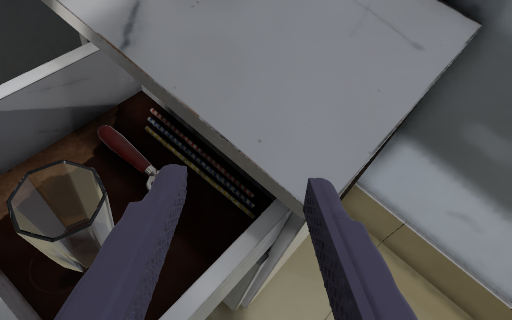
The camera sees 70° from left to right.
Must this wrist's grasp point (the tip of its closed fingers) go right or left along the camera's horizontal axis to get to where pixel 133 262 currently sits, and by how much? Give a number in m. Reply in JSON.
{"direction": "left", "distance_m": 0.028}

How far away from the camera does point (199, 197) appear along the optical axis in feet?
1.546

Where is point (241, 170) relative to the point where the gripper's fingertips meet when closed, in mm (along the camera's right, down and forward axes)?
(-15, 1, 326)

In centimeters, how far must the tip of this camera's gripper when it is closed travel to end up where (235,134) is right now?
13.5

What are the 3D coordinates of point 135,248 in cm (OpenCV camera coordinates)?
(-3.3, 2.5, 10.2)

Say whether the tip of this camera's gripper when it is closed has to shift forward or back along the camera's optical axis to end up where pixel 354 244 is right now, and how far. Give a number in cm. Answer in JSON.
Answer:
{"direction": "back", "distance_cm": 5.2}

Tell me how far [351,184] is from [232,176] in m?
0.385

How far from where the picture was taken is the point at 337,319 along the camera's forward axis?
104 millimetres

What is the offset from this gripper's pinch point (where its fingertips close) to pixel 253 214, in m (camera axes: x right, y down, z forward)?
(0.001, 0.056, 0.297)

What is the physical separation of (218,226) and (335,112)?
21.2 cm

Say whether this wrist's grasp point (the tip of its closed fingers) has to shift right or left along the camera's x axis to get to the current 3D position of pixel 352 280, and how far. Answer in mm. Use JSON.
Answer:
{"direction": "right", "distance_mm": 31}

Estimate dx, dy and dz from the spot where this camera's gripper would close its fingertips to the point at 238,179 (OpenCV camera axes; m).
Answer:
(-0.019, 0.013, 0.327)

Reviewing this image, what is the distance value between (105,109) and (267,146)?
31.7 cm

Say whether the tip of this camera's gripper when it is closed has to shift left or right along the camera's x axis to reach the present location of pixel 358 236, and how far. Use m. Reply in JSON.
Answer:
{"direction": "right", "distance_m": 0.038}

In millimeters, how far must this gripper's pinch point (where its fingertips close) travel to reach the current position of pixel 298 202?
116

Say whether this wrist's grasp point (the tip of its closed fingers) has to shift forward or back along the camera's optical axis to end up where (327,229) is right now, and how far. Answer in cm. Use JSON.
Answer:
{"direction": "back", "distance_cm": 4.2}

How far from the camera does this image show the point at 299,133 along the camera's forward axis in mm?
309

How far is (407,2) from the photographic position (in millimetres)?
450

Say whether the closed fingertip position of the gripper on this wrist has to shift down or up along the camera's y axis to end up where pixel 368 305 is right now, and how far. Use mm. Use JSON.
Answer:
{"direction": "down", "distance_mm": 24}

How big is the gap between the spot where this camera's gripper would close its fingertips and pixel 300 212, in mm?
125
